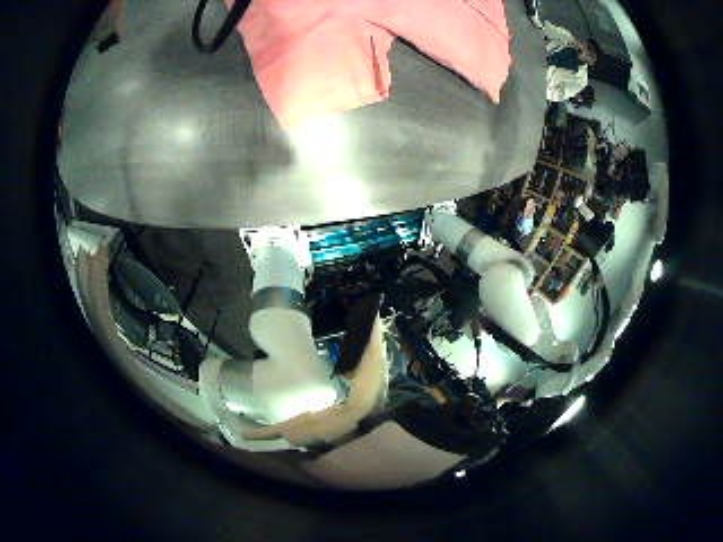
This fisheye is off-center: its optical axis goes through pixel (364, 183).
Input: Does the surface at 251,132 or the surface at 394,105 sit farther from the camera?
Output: The surface at 394,105.
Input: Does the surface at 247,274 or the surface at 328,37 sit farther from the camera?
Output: The surface at 247,274.
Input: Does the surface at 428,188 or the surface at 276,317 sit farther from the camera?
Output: The surface at 428,188.
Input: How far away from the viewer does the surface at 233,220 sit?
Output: 19.9 cm.
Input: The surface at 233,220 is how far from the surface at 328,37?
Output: 26.7 cm.
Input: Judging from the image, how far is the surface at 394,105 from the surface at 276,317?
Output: 34.0 cm.
